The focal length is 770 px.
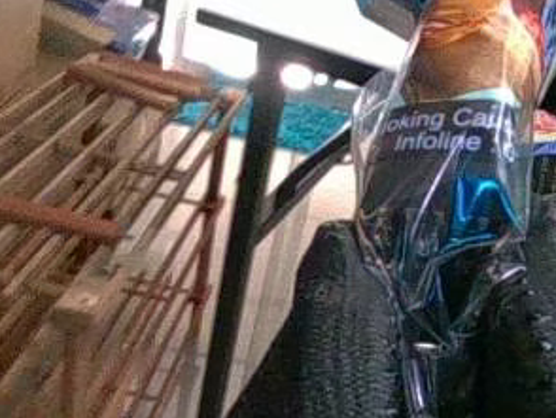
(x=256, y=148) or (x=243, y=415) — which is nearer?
(x=243, y=415)

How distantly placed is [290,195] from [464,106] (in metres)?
0.716

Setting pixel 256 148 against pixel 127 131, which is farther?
pixel 127 131

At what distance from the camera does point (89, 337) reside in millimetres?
659

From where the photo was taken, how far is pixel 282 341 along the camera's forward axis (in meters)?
0.073

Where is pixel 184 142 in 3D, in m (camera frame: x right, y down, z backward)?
(-0.110, -0.078, -0.921)

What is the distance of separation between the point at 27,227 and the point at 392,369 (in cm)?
69.4

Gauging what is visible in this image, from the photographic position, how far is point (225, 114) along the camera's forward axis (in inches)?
39.94

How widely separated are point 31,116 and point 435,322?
2.853 feet

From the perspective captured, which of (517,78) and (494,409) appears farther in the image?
(517,78)

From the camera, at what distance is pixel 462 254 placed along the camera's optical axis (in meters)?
0.081

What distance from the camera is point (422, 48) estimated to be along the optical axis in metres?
0.108

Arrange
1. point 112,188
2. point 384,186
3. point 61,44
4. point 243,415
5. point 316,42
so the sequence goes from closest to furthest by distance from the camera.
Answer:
point 243,415 → point 384,186 → point 316,42 → point 112,188 → point 61,44

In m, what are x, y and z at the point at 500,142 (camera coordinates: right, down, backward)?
(0.027, -0.008, -0.089)

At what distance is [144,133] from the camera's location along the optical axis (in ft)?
3.263

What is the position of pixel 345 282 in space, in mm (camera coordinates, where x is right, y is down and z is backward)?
(7, 7, -74)

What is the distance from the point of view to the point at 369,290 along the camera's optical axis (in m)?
0.075

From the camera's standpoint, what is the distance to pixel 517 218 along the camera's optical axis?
0.272 feet

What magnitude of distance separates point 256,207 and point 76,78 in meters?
0.386

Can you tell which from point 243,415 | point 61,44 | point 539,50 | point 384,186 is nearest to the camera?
point 243,415

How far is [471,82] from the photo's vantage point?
0.099 metres

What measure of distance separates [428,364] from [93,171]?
83.6 cm
